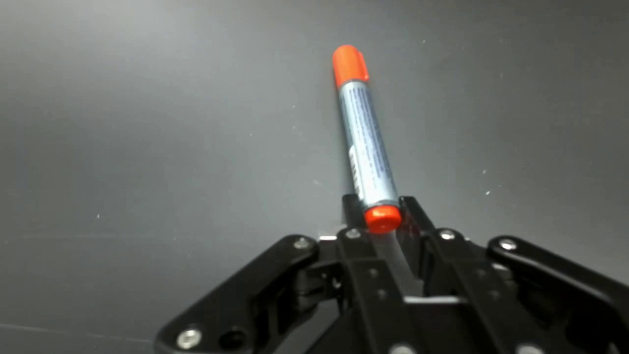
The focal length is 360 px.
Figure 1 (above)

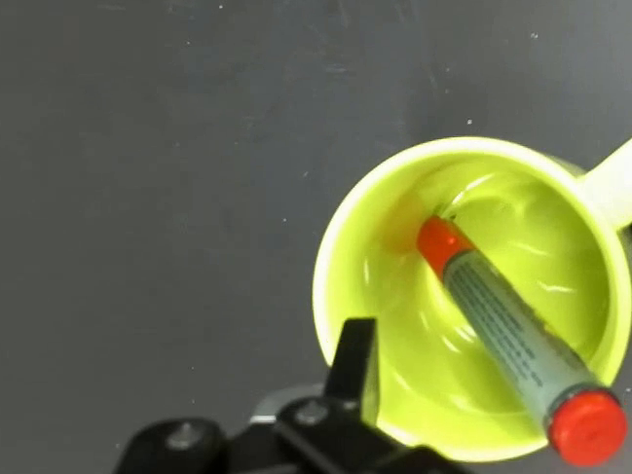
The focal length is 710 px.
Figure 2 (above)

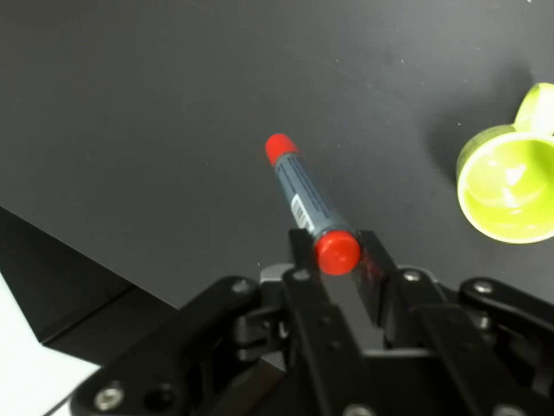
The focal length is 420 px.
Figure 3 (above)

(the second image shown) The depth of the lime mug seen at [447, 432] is 207 mm.
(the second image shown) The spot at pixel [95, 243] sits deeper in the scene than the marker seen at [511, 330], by 186 mm.
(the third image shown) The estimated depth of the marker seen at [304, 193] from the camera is 190 mm.
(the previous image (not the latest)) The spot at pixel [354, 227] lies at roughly 215 mm from the camera.
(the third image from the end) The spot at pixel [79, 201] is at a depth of 230 mm.
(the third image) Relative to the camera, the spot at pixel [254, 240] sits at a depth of 543 mm.
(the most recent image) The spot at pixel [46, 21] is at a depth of 570 mm.
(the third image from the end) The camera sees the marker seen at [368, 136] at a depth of 186 mm.
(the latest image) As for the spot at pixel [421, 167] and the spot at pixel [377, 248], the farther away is the spot at pixel [421, 167].
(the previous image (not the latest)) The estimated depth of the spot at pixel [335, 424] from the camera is 113 mm.
